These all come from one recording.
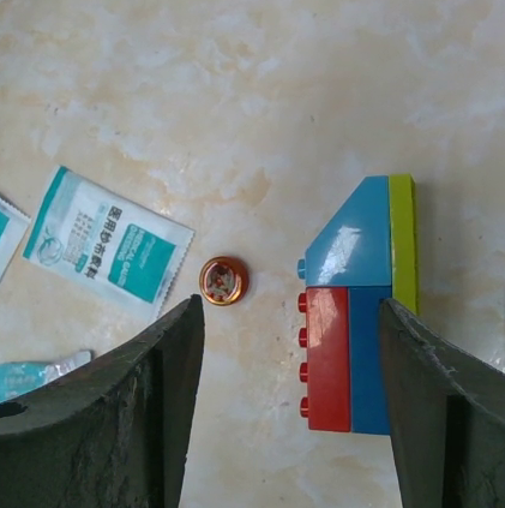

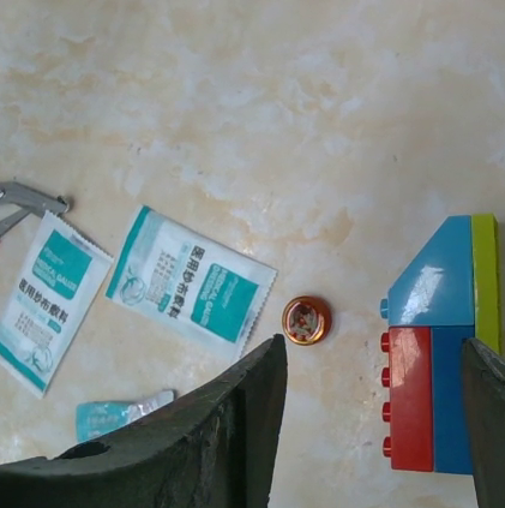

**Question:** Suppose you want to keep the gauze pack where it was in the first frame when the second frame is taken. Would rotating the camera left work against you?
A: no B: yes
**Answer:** B

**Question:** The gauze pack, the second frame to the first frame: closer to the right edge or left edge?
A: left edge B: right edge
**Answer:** A

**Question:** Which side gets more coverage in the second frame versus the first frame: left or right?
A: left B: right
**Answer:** A

